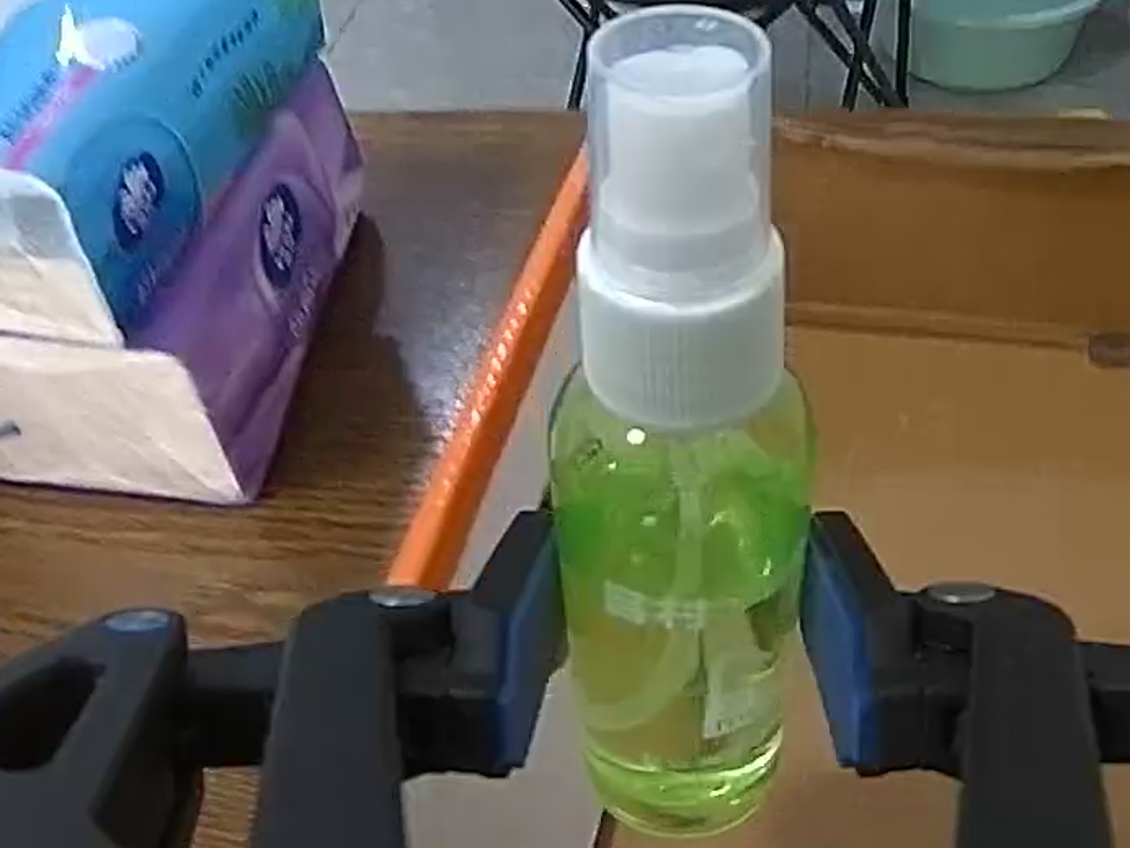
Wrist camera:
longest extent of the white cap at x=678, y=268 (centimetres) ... 4
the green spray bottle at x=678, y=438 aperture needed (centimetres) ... 3
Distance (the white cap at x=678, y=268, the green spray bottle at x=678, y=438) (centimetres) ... 2
